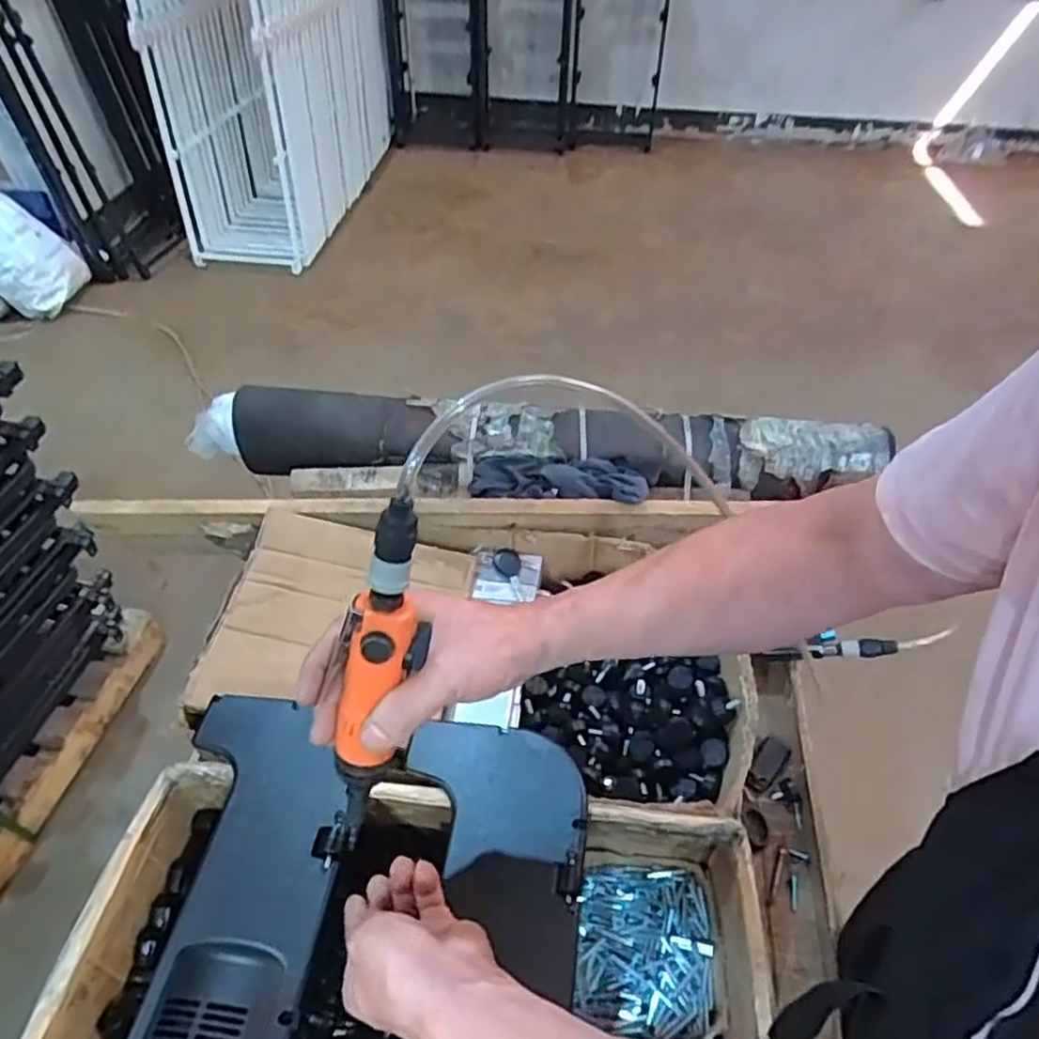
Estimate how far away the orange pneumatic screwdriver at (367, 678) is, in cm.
44.2
